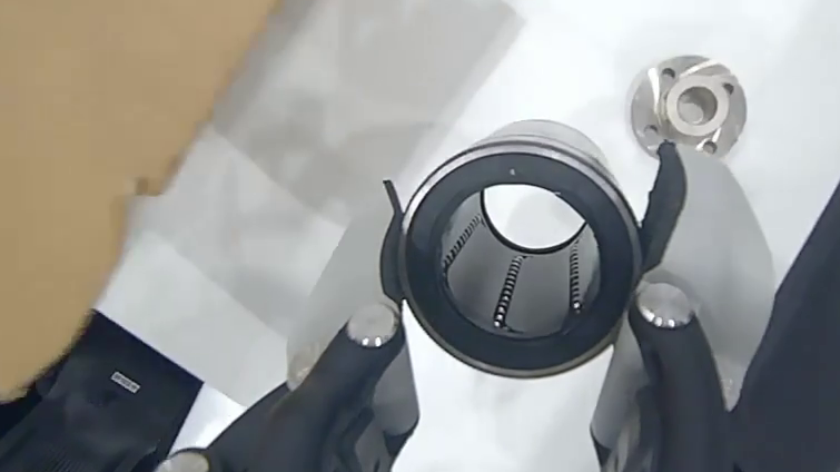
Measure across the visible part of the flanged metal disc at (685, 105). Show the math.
Real span ≈ 5.7 cm
Edges: (631, 102), (747, 109)
Span in pixels = sqrt((747 - 631)^2 + (109 - 102)^2) = 116 px
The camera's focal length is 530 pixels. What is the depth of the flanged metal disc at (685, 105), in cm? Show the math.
Depth = focal length * real span / span in pixels = 530 * 5.7 / 116 = 26.0 cm
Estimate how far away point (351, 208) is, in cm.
30.6
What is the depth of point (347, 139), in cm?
30.5
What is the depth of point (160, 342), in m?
0.32
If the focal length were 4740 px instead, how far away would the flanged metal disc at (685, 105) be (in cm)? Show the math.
Depth = focal length * real span / span in pixels = 4740 * 5.7 / 116 = 232.9 cm
